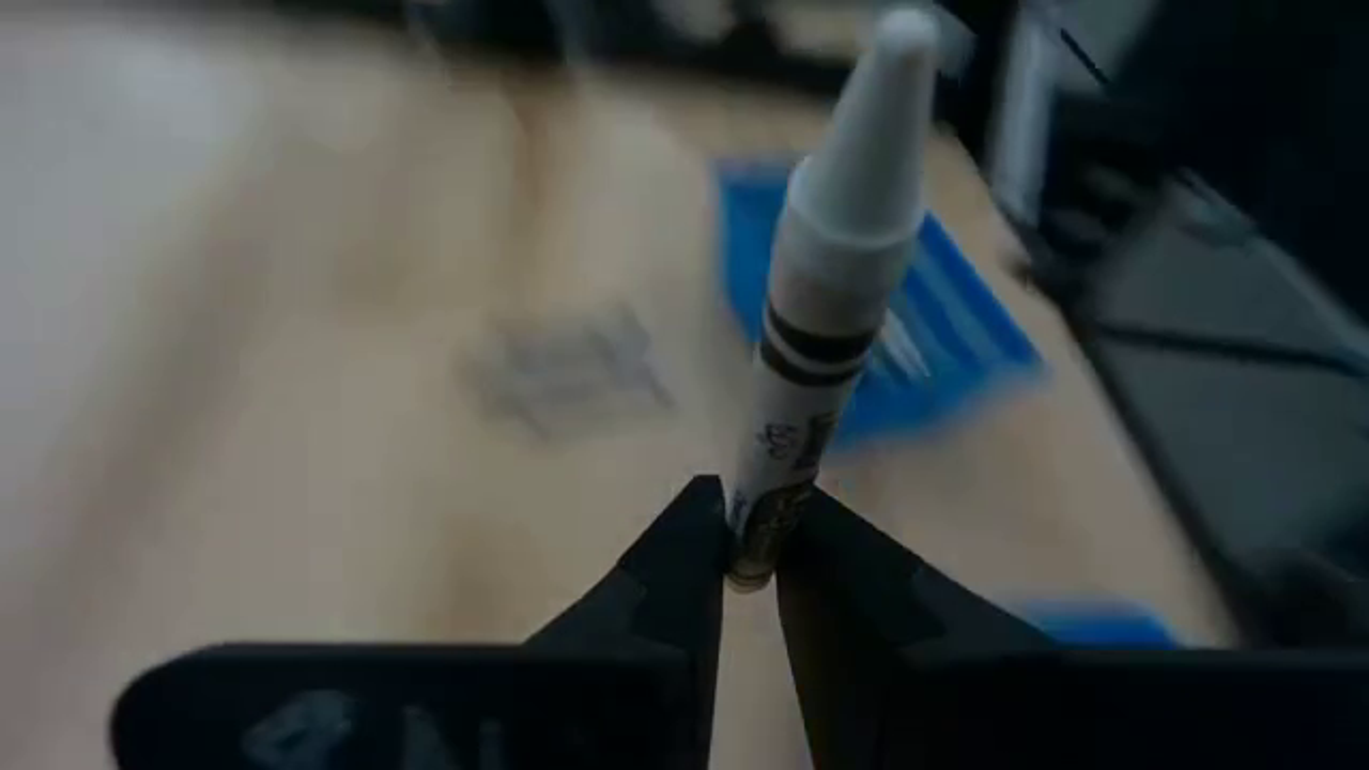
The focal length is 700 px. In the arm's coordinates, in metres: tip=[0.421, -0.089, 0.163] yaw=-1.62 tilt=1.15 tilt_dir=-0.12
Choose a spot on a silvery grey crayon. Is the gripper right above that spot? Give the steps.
Silvery grey crayon: at (824, 279)
Where the gripper would land: below the picture
Error right in the picture ≈ -0.008 m
Error up in the picture ≈ -0.018 m (measured parallel to the ground, though from here the point appears above the landing spot)
Picture right, in the arm's axes = (cos(yaw), sin(yaw)) = (cos(-1.62), sin(-1.62)) = (-0.049, -0.999)
Picture up, in the arm's axes = (-sin(yaw), cos(yaw)) = (0.999, -0.049)
Move = error right * picture right + error up * picture up = -0.008 * (-0.049, -0.999) + (-0.018) * (0.999, -0.049) = (-0.018, 0.009) m
Goal = tip + move = (0.421, -0.089) + (-0.018, 0.009) = (0.403, -0.080) m
Distance to move = sqrt((-0.018)^2 + 0.009^2) = 0.02012 m
Lined up (within 0.02 m)? 0.02012 >= 0.02, so no
